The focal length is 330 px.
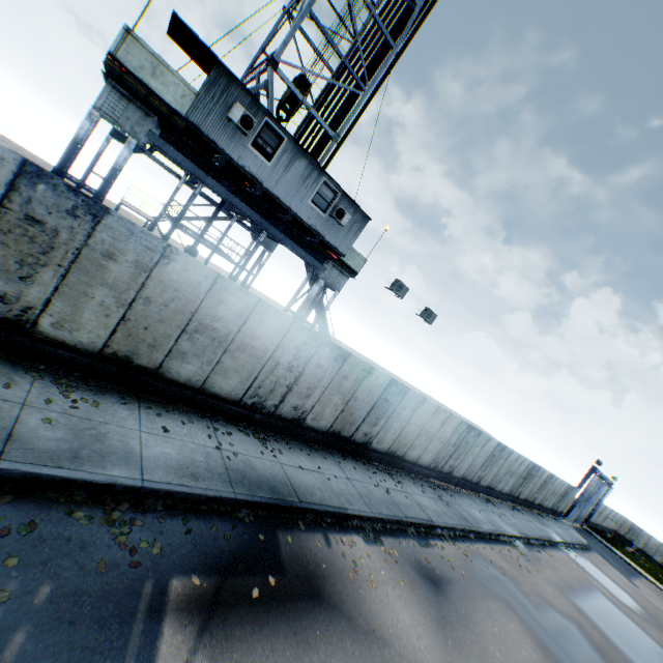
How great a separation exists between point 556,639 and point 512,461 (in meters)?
11.9

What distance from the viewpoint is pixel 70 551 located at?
428cm

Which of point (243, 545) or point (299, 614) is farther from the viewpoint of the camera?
point (243, 545)

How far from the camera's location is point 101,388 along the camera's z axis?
7.20 meters

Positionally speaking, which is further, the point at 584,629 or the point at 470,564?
the point at 584,629

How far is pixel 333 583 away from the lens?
6594 mm

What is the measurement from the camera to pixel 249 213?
485 inches

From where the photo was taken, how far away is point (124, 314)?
718cm

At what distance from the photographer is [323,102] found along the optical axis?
719 inches

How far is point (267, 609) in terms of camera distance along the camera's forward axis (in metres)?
5.24

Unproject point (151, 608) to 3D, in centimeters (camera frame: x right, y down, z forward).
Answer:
(-231, 357, 427)

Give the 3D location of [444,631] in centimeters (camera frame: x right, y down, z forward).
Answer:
(253, 669, 739)

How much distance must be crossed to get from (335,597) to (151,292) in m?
7.21

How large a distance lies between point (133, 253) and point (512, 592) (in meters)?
15.4

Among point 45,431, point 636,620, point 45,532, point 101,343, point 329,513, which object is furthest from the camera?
point 636,620

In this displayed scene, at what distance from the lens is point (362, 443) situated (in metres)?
13.0

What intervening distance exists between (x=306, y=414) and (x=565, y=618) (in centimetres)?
1220

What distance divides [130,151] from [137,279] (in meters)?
5.62

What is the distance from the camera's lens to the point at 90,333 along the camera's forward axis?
7004mm

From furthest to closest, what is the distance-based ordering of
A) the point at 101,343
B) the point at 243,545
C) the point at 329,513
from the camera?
the point at 329,513
the point at 101,343
the point at 243,545

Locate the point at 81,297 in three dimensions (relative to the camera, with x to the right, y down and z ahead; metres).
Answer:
(-5.04, -0.68, 6.68)

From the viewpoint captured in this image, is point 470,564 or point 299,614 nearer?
point 299,614

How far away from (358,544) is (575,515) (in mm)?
40394
